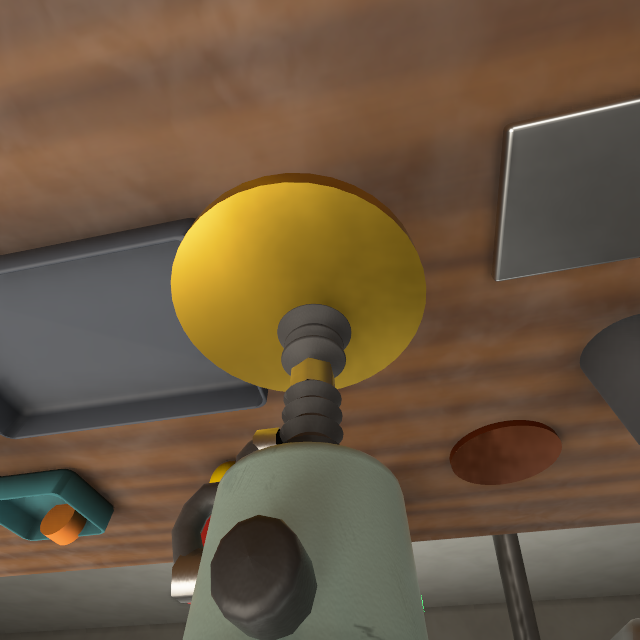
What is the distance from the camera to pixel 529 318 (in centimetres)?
25.6

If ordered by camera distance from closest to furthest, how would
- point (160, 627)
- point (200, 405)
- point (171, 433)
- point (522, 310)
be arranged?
1. point (522, 310)
2. point (200, 405)
3. point (171, 433)
4. point (160, 627)

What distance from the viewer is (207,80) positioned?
0.171 m

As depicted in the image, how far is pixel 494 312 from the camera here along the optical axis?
0.830ft

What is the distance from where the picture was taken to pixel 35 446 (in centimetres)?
35.2

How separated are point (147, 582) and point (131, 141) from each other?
3.614m

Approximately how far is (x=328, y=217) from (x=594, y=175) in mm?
171

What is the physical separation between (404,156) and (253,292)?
0.125 m

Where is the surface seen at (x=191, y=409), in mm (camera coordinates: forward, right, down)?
(282, -98, 68)

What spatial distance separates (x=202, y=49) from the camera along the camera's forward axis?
0.164m

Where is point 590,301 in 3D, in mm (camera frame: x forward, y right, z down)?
(247, 180, -12)

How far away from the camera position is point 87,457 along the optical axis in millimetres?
363

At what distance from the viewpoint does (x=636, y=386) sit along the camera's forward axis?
23.0cm

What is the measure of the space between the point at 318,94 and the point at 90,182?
13.0 cm

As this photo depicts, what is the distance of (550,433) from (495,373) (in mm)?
96

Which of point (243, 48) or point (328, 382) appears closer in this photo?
point (328, 382)

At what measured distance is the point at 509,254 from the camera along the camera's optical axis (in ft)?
0.712

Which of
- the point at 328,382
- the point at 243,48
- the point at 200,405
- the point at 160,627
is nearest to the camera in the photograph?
the point at 328,382

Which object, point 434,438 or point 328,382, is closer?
point 328,382

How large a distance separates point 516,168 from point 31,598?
4521mm

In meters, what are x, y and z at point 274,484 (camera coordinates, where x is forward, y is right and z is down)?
(0.064, -0.008, 0.028)

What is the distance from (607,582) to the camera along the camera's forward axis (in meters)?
2.831

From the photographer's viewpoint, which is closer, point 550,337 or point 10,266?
point 10,266
